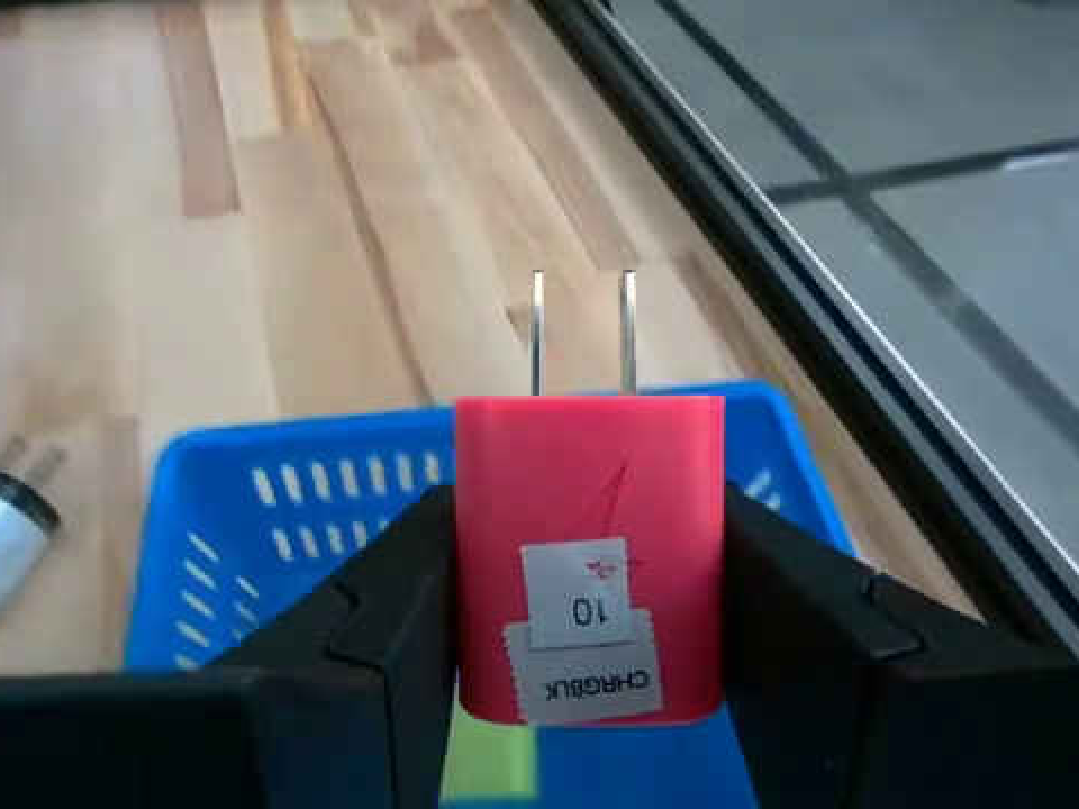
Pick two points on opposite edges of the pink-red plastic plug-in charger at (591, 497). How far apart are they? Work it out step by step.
Real size ≈ 3.1 cm
Edge pixels: (457, 497), (722, 497)
Size in the image = 722 − 457 = 265 px
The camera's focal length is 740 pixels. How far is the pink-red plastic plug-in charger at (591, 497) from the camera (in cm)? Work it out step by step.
Distance = focal length × real size ÷ size in the image = 740 × 3.1 ÷ 265 = 8.7 cm
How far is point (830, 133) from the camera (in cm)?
189.7
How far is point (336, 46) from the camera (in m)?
0.392
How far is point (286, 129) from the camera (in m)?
0.343
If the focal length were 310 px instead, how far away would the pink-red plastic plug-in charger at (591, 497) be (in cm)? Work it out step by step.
Distance = focal length × real size ÷ size in the image = 310 × 3.1 ÷ 265 = 3.6 cm
